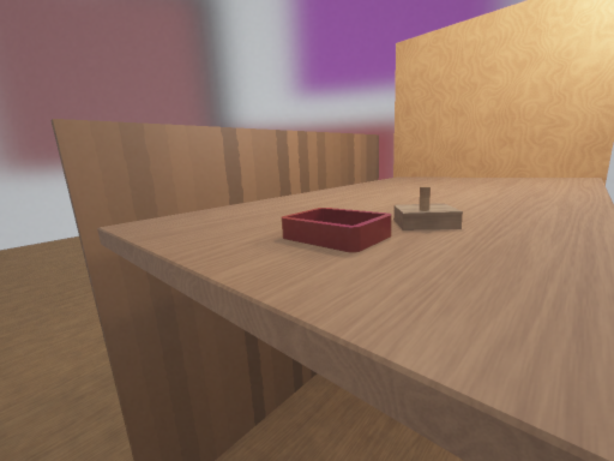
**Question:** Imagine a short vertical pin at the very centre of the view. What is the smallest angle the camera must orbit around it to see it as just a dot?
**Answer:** roughly 76°

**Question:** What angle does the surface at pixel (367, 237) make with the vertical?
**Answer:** roughly 0°

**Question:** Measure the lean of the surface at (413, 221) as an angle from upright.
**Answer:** roughly 0°

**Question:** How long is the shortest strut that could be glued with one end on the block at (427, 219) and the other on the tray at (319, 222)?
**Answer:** roughly 2.6cm

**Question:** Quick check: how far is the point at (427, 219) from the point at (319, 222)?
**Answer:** roughly 13.8cm

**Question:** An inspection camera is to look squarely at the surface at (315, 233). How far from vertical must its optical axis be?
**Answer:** roughly 90°

